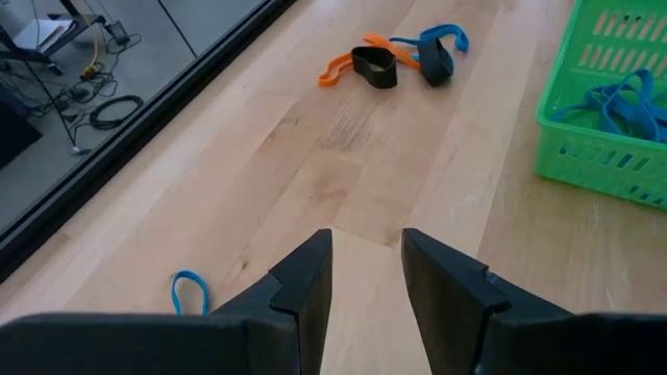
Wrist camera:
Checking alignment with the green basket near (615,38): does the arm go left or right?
right
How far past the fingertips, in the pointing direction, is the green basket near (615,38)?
18.2 centimetres
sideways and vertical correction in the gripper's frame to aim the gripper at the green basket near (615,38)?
right 20.1 centimetres, then up 7.8 centimetres
